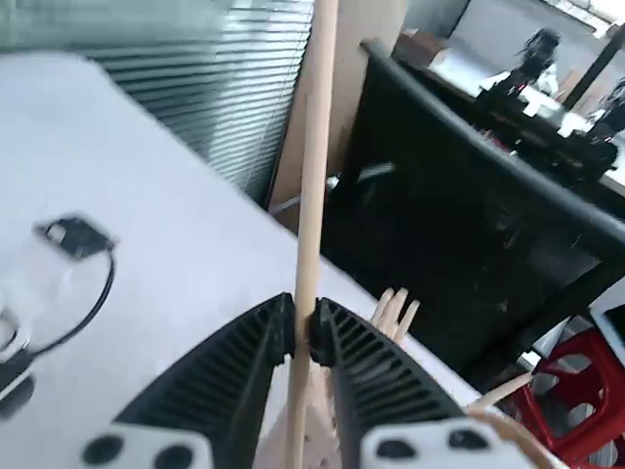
From the viewpoint of this photo, the point at 252,278 is 466 mm away.
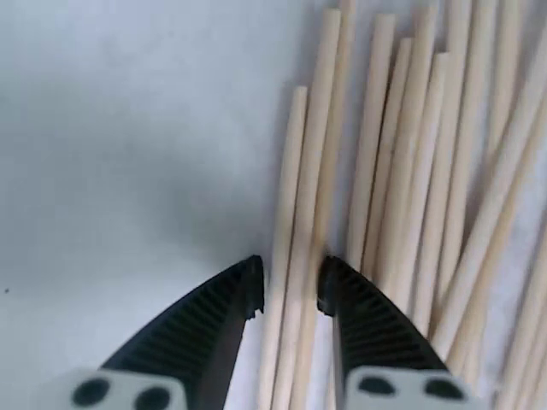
From the viewpoint of this photo, the point at 59,181 is 128 mm away.
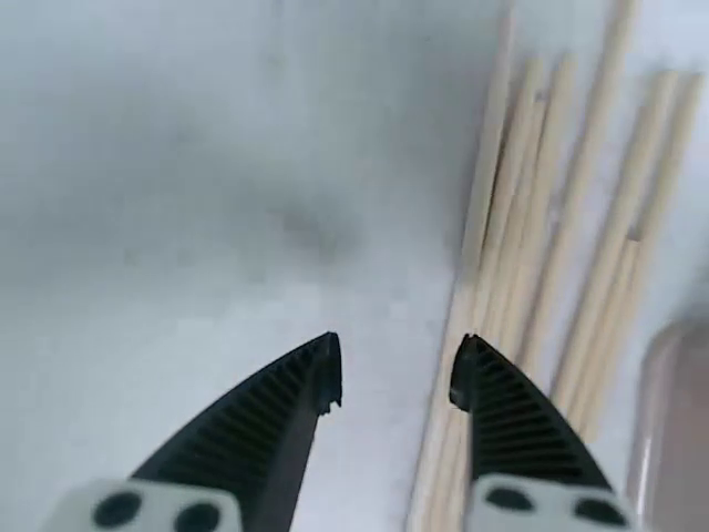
From the viewpoint of this photo, the point at 331,456 is 169 mm away.
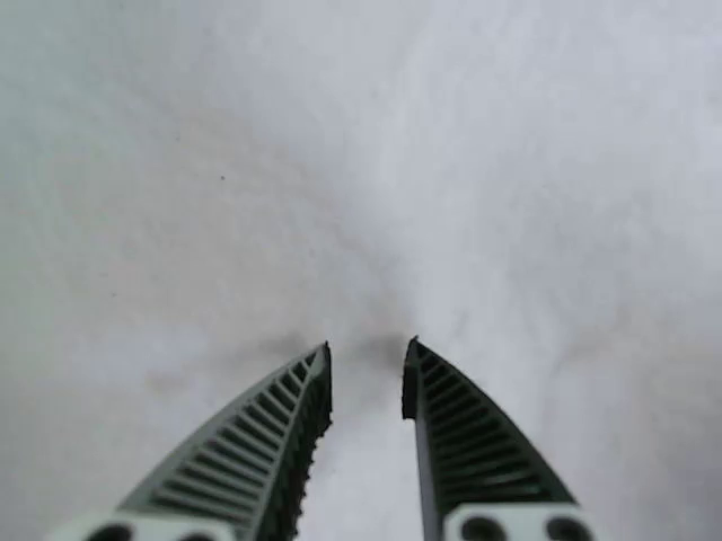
From the viewpoint of this photo, the point at 77,45 is 118 mm away.
